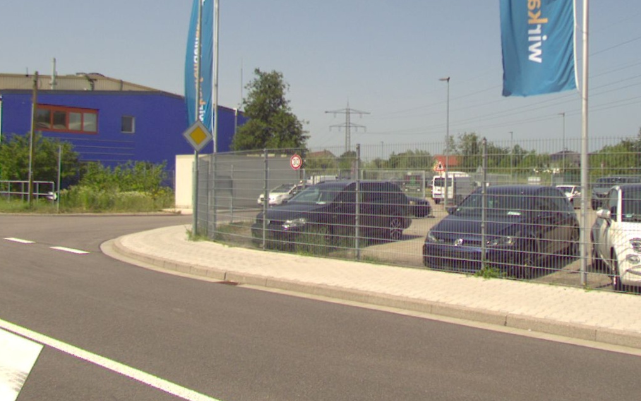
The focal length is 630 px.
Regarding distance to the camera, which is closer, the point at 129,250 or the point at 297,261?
the point at 297,261

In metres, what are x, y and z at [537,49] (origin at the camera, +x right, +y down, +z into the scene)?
(3.30, -2.23, 9.33)

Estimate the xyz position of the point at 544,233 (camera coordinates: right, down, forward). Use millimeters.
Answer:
(3184, 460, 8855)

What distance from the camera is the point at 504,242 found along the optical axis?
9.49 metres

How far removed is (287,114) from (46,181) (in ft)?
58.5

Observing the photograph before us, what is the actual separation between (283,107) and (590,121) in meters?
40.9

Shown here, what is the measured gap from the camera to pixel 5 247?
14991mm

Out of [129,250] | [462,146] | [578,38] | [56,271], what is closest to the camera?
[578,38]

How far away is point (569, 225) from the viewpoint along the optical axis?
28.6 feet

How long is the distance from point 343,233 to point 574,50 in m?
5.04

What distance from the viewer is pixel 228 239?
51.7 feet

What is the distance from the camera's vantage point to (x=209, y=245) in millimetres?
14328

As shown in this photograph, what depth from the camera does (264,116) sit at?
4749 cm

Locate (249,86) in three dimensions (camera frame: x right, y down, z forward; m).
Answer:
(-5.42, -8.47, 48.05)

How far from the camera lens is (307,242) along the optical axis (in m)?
12.6

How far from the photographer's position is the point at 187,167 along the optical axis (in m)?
34.7

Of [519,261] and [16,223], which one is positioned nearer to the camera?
[519,261]

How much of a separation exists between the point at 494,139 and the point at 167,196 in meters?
32.0

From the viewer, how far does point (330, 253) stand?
42.1 ft

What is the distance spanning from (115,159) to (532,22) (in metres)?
38.3

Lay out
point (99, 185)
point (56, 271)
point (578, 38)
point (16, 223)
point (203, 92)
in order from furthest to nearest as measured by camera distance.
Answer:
point (99, 185), point (16, 223), point (203, 92), point (56, 271), point (578, 38)

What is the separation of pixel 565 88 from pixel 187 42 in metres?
13.3
